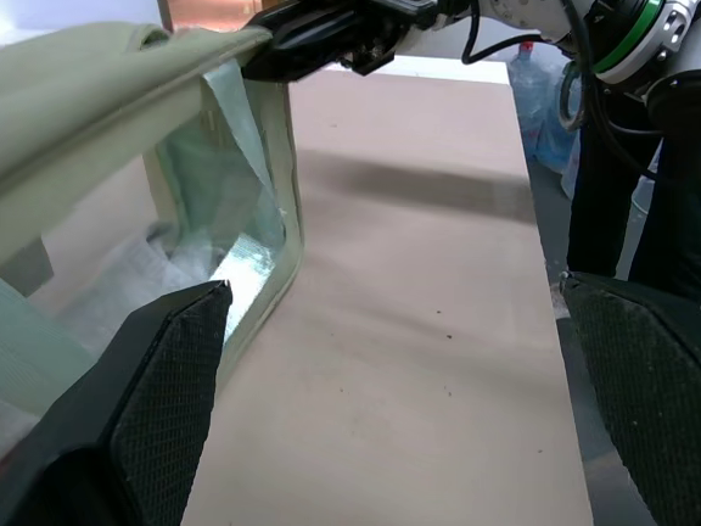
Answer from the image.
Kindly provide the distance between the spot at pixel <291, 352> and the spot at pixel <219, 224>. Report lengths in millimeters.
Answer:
82 millimeters
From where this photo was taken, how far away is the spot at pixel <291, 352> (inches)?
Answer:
10.6 inches
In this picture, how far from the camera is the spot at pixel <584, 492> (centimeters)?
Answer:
20.7 centimeters
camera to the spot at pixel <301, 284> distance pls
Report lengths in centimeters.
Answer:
31.2 centimeters
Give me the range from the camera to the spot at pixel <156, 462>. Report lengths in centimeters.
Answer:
6.6 centimeters
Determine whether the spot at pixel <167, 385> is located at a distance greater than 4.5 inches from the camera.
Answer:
Nope
